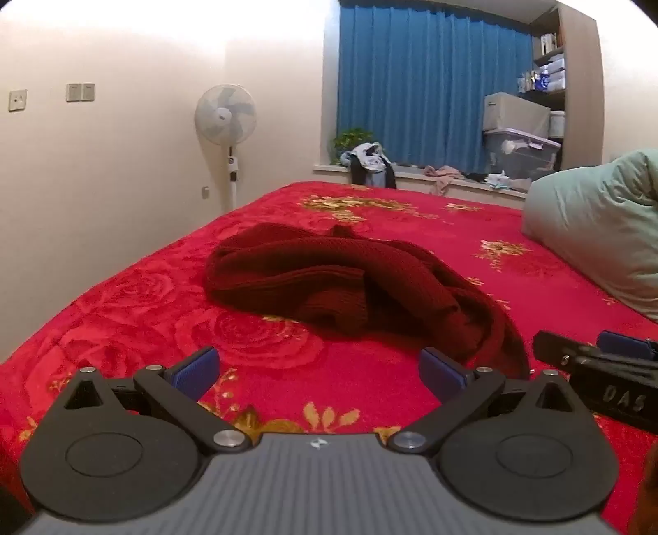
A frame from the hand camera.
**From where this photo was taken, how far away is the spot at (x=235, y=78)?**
About 1.86 meters.

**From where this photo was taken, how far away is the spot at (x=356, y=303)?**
About 0.39 meters.

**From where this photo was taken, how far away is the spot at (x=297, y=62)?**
About 1.77 meters.

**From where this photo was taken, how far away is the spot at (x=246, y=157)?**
About 2.05 meters.

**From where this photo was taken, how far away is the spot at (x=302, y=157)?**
About 2.06 meters.

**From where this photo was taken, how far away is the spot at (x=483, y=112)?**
About 2.09 meters.

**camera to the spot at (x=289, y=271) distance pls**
Around 0.44 meters.

